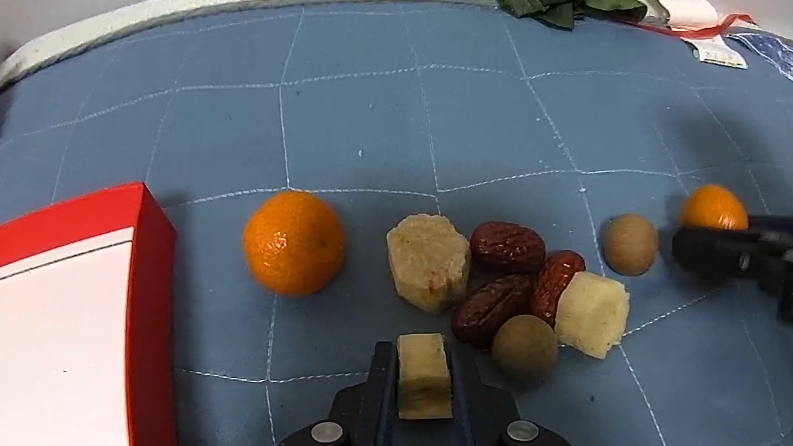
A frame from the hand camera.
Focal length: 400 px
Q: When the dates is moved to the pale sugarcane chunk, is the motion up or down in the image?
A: down
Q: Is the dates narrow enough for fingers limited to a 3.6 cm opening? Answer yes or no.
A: Yes
